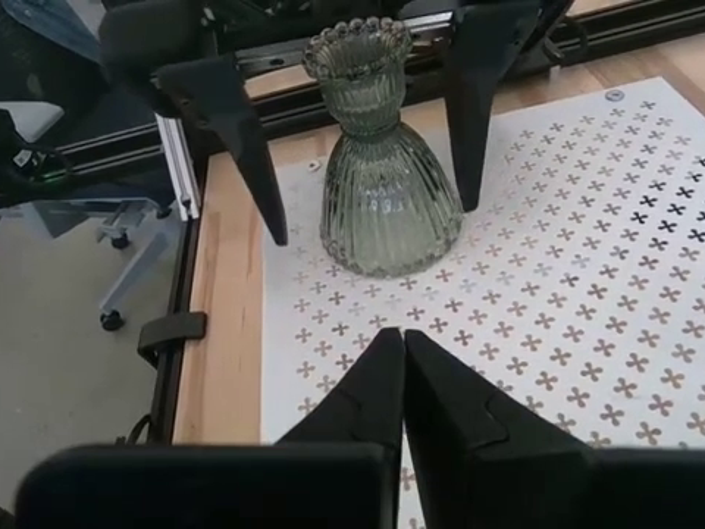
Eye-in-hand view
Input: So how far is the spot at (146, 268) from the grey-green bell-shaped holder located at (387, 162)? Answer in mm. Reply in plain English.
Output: The distance from the spot at (146, 268) to the grey-green bell-shaped holder located at (387, 162) is 1674 millimetres.
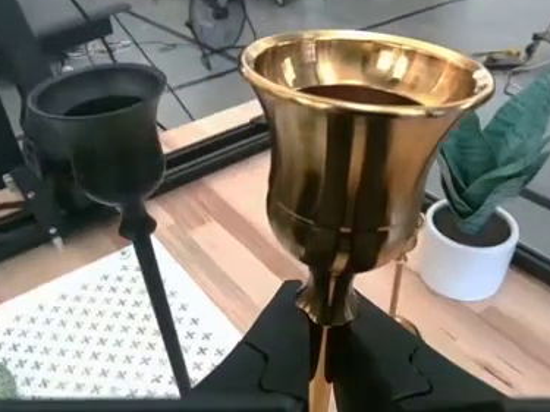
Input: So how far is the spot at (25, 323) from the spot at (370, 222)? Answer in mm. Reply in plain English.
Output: The distance from the spot at (25, 323) to the spot at (370, 222) is 323 millimetres.
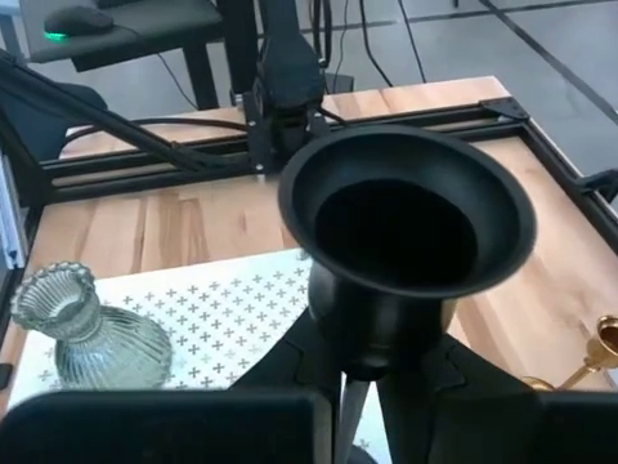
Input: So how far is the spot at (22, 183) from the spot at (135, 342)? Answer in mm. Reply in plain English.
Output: The distance from the spot at (22, 183) to the spot at (135, 342) is 427 millimetres.
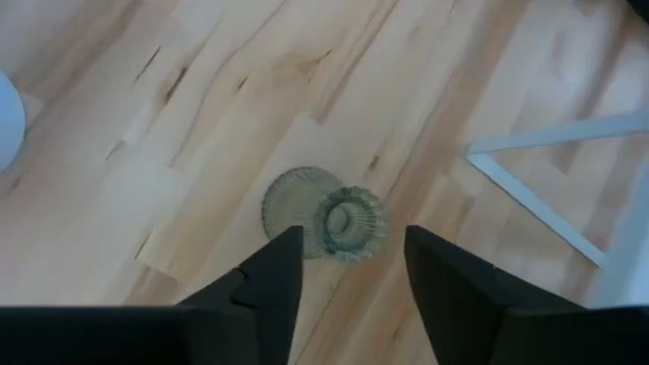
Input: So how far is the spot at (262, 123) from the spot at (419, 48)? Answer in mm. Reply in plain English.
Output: The distance from the spot at (262, 123) to the spot at (419, 48) is 157 millimetres.
